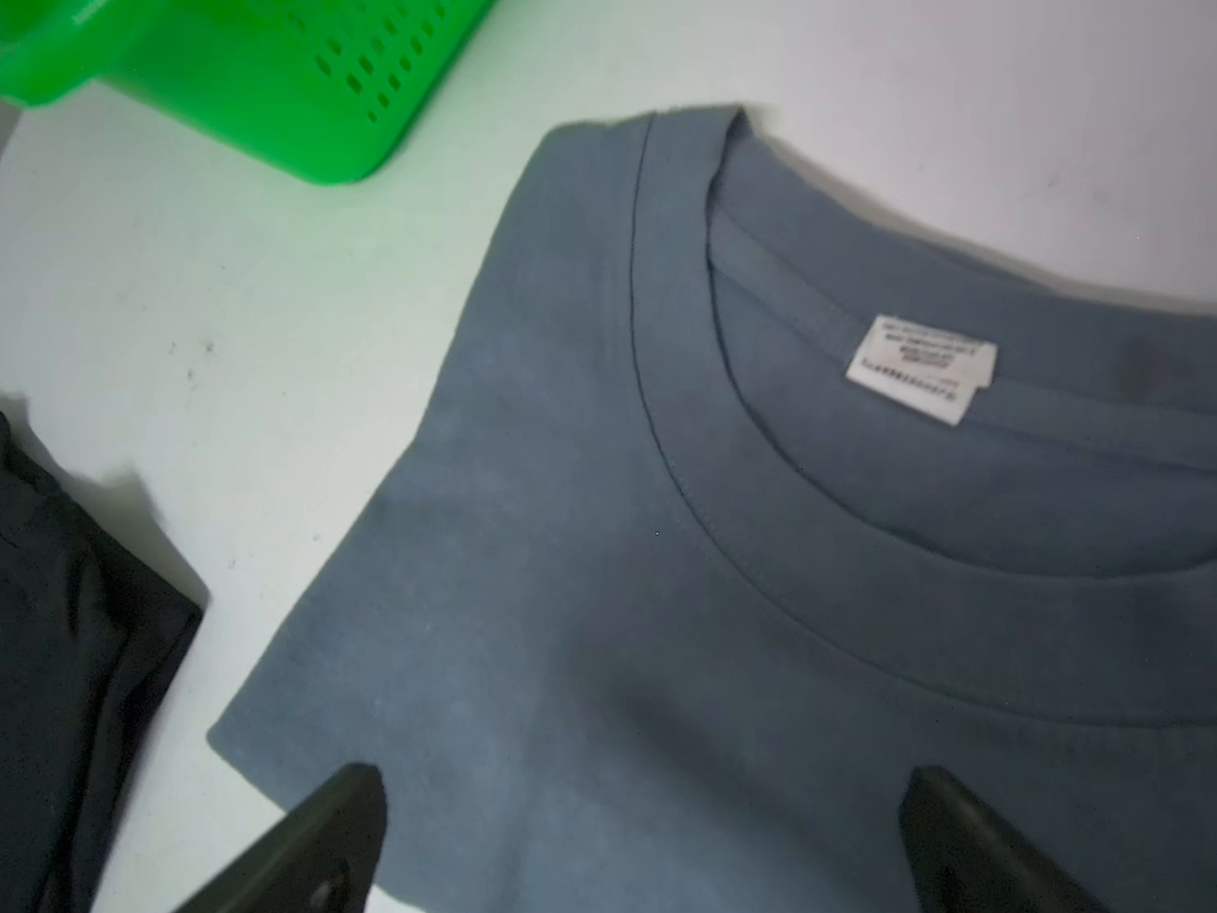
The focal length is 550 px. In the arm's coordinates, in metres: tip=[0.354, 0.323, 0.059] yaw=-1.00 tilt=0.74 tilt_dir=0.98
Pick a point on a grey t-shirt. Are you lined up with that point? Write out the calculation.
Grey t-shirt: pixel (687, 590)
Where the gripper would land if it went straight down: (690, 744)
Error right in the picture ≈ -0.002 m
Error up in the picture ≈ 0.034 m
Picture right, in the arm's axes = (cos(yaw), sin(yaw)) = (cos(-1.00), sin(-1.00)) = (0.540, -0.841)
Picture up, in the arm's axes = (-sin(yaw), cos(yaw)) = (0.841, 0.540)
Move = error right × picture right + error up × picture up = -0.002 × (0.540, -0.841) + 0.034 × (0.841, 0.540) = (0.028, 0.020) m
Goal = tip + move = (0.354, 0.323) + (0.028, 0.020) = (0.382, 0.343) m
Length of the move = √(0.028² + 0.020²) = 0.034 m
Lined up (within 0.02 m)? 0.034 ≥ 0.02, so no
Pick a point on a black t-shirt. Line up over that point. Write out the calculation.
Black t-shirt: pixel (17, 634)
Where the gripper would land if it went straight down: (690, 744)
Error right in the picture ≈ -0.290 m
Error up in the picture ≈ 0.019 m
Picture right, in the arm's axes = (cos(yaw), sin(yaw)) = (cos(-1.00), sin(-1.00)) = (0.540, -0.841)
Picture up, in the arm's axes = (-sin(yaw), cos(yaw)) = (0.841, 0.540)
Move = error right × picture right + error up × picture up = -0.290 × (0.540, -0.841) + 0.019 × (0.841, 0.540) = (-0.141, 0.254) m
Goal = tip + move = (0.354, 0.323) + (-0.141, 0.254) = (0.213, 0.577) m
Length of the move = √((-0.141)² + 0.254²) = 0.291 m
Lined up already (within 0.02 m)? 0.291 ≥ 0.02, so no
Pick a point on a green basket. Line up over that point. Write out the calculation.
Green basket: pixel (303, 79)
Where the gripper would land if it went straight down: (690, 744)
Error right in the picture ≈ -0.114 m
Error up in the picture ≈ 0.184 m
Picture right, in the arm's axes = (cos(yaw), sin(yaw)) = (cos(-1.00), sin(-1.00)) = (0.540, -0.841)
Picture up, in the arm's axes = (-sin(yaw), cos(yaw)) = (0.841, 0.540)
Move = error right × picture right + error up × picture up = -0.114 × (0.540, -0.841) + 0.184 × (0.841, 0.540) = (0.093, 0.195) m
Goal = tip + move = (0.354, 0.323) + (0.093, 0.195) = (0.447, 0.518) m
Length of the move = √(0.093² + 0.195²) = 0.216 m
Lined up already (within 0.02 m)? 0.216 ≥ 0.02, so no
